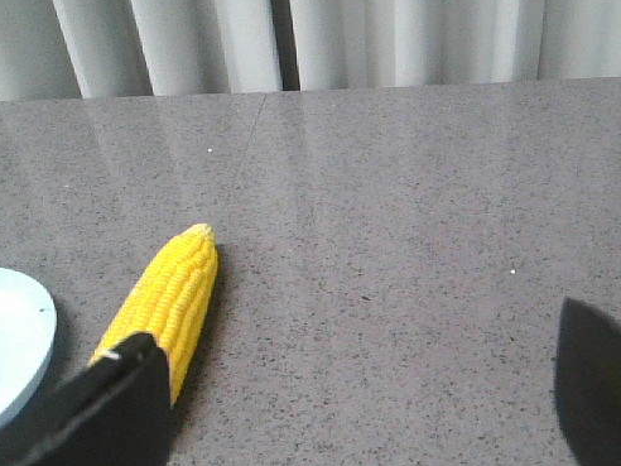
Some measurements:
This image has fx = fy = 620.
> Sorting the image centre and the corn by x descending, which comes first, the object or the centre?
the centre
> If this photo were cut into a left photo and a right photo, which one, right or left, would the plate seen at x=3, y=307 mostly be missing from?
right
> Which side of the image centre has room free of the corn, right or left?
right
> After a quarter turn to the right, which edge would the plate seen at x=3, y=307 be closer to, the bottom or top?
top
